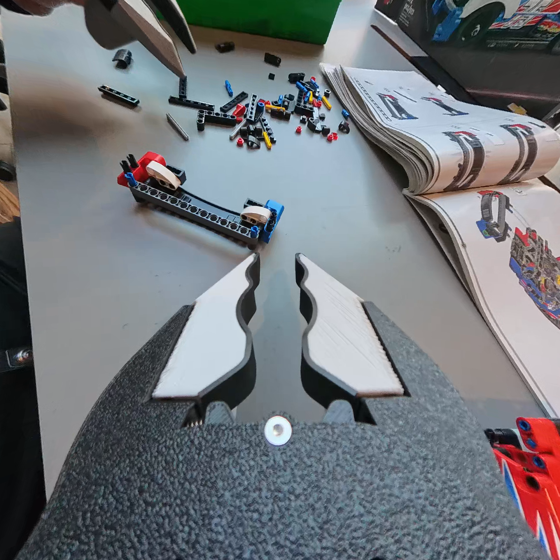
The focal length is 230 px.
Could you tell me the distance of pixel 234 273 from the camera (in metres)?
0.11

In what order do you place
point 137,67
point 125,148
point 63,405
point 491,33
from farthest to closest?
1. point 491,33
2. point 137,67
3. point 125,148
4. point 63,405

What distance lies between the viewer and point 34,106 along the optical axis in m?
0.22

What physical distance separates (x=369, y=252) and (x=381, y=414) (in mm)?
179

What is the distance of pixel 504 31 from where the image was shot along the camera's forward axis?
1.183 ft

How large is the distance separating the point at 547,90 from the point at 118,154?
0.56 m

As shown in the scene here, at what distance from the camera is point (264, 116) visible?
0.27 m

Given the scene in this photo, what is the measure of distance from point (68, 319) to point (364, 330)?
0.575ft

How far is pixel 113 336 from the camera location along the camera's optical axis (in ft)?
0.49

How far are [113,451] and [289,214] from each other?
20.0cm

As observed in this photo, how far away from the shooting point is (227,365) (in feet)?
0.23

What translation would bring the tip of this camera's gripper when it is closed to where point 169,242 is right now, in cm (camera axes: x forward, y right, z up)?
(3.1, -8.6, 1.5)

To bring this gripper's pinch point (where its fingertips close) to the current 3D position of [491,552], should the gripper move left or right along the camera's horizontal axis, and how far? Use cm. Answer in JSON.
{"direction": "right", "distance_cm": 3.4}

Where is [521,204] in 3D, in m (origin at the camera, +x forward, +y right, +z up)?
(0.259, 0.267, 0.083)

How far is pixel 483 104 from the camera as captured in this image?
402mm

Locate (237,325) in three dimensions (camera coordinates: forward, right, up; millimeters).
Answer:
(84, -15, -16)

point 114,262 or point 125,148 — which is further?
point 125,148

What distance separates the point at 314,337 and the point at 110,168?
232 millimetres

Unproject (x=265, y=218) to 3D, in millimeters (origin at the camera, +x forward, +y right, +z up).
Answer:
(186, -12, 49)

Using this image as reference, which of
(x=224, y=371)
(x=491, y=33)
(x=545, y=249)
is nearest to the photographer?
(x=224, y=371)

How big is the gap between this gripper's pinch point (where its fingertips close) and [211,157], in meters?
0.15

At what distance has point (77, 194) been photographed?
0.614 feet

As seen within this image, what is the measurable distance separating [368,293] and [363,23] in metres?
0.60

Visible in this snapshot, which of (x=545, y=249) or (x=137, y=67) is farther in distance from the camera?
(x=137, y=67)

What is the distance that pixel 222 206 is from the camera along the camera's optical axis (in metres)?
0.21

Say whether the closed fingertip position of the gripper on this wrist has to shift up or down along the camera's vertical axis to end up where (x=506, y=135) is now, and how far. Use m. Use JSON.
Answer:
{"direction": "up", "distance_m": 0.143}

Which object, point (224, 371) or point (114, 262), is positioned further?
point (114, 262)
